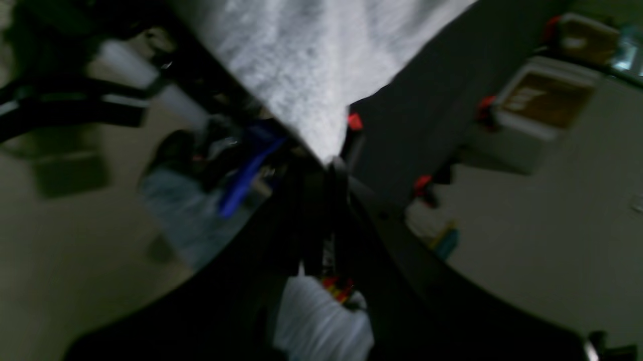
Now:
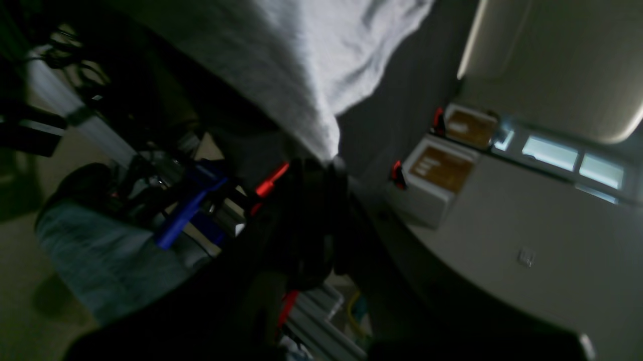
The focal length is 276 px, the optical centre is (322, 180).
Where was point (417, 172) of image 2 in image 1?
[512, 108]
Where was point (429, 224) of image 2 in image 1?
[522, 170]
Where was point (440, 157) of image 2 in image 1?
[545, 85]
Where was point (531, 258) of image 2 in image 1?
out of view
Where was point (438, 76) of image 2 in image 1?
out of view
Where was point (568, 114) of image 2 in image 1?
out of view
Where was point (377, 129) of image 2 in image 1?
[463, 59]
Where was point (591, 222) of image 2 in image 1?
out of view
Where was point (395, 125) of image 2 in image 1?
[487, 50]
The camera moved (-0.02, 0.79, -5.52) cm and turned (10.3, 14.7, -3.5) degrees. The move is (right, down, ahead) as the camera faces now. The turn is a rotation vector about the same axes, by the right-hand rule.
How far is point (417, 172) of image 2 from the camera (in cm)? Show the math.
Match in image 1: (512, 108)
Lens distortion: small
Corrected for the turn = (512, 108) rotated by (-10.3, -14.7, 3.5) degrees = (420, 173)
Parallax in x = 420 − 417 = 3 px, too small to triangulate
Depth by eye ≈ 214.3 cm
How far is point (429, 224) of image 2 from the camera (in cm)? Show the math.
Match in image 1: (522, 170)
Lens distortion: small
Corrected for the turn = (522, 170) rotated by (-10.3, -14.7, 3.5) degrees = (430, 227)
Parallax in y = 227 − 224 = 3 px, too small to triangulate
Depth by eye ≈ 219.8 cm
